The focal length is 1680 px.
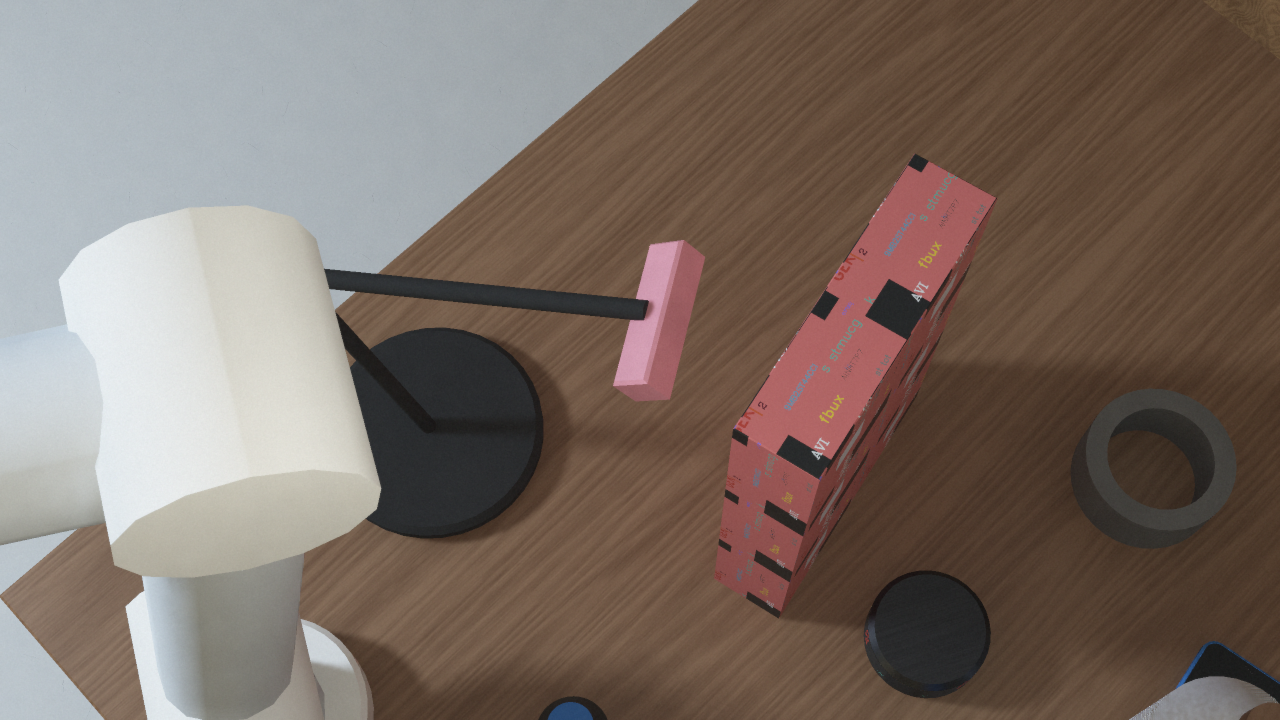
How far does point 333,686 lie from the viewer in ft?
3.78

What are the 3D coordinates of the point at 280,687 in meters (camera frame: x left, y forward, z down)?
(0.209, 0.977, 0.191)

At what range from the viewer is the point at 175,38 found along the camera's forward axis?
7.882ft

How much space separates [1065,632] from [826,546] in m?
0.18

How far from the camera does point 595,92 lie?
1364 millimetres

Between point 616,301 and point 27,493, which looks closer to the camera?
point 27,493

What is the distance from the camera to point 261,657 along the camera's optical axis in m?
0.88

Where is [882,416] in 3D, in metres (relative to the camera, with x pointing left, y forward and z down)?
(-0.153, 1.060, 0.036)

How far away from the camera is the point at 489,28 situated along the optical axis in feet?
7.89

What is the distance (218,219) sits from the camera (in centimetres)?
63.6

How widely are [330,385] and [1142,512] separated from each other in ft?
2.38

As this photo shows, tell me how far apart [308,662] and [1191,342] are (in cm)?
69.9

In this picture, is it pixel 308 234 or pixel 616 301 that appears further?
pixel 616 301

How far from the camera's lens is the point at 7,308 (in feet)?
7.38

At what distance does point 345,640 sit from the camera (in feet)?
3.93

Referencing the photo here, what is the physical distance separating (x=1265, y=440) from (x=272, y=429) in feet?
2.88

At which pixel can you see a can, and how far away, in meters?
(927, 634), 1.161 meters

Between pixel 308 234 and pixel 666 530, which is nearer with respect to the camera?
pixel 308 234
